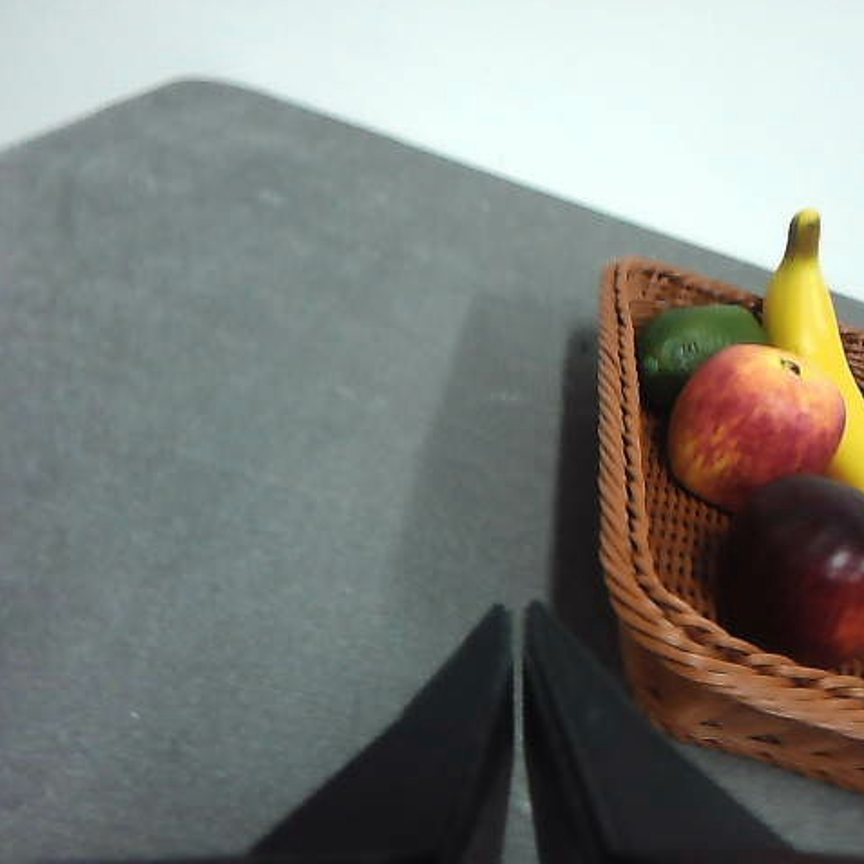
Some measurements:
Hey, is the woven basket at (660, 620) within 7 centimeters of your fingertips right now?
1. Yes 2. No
2. No

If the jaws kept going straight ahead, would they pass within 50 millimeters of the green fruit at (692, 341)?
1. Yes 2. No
2. No

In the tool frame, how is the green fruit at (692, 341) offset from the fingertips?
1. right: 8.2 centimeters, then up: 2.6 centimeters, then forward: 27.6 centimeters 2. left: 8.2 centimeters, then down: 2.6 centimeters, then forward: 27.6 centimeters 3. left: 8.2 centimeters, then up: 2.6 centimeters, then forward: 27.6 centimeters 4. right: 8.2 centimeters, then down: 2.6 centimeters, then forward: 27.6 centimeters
4. right: 8.2 centimeters, then down: 2.6 centimeters, then forward: 27.6 centimeters

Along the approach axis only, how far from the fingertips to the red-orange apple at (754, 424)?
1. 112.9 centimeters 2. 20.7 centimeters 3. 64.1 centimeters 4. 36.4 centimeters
2. 20.7 centimeters

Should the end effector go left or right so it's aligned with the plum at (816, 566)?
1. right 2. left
1. right

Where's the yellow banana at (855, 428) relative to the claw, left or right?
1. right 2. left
1. right

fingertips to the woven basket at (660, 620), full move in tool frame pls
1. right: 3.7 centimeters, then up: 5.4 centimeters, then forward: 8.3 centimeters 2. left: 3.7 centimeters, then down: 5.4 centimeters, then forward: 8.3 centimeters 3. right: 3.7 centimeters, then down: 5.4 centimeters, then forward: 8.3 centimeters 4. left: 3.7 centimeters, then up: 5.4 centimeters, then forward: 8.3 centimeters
3. right: 3.7 centimeters, then down: 5.4 centimeters, then forward: 8.3 centimeters

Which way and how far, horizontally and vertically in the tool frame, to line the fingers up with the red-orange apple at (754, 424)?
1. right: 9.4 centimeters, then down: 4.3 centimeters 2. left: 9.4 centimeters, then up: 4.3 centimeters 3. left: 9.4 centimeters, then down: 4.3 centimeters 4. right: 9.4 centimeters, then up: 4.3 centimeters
1. right: 9.4 centimeters, then down: 4.3 centimeters

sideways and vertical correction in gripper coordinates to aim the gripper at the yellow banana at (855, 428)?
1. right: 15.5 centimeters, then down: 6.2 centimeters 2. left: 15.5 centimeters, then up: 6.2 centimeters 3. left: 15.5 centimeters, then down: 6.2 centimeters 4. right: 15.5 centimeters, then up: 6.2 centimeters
1. right: 15.5 centimeters, then down: 6.2 centimeters

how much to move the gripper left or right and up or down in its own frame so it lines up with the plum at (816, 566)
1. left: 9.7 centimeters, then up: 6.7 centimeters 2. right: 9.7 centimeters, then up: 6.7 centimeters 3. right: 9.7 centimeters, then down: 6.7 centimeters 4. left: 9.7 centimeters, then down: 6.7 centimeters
3. right: 9.7 centimeters, then down: 6.7 centimeters

